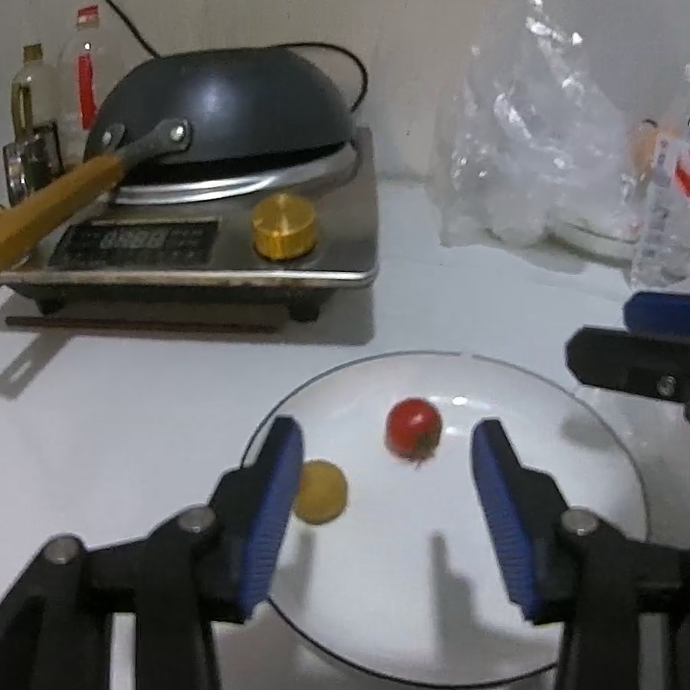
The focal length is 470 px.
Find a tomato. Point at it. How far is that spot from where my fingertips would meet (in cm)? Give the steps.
Where the fingertips would meet: pixel (381, 437), depth ≈ 13.1 cm
Tomato: pixel (414, 422), depth ≈ 21.8 cm
Ahead = object depth − fingertip depth = 21.8 − 13.1 = 8.7 cm
Right of the fingertips ≈ 1.5 cm
Down from the fingertips ≈ 1.6 cm
Distance = √(ahead² + right² + down²) = √(8.7² + 1.5² + 1.6²) = 9.0 cm
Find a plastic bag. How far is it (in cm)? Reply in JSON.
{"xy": [533, 146], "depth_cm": 37.6}
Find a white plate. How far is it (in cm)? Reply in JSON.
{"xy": [396, 589], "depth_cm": 16.4}
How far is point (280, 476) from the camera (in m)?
0.095
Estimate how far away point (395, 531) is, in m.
0.188
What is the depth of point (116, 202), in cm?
31.2
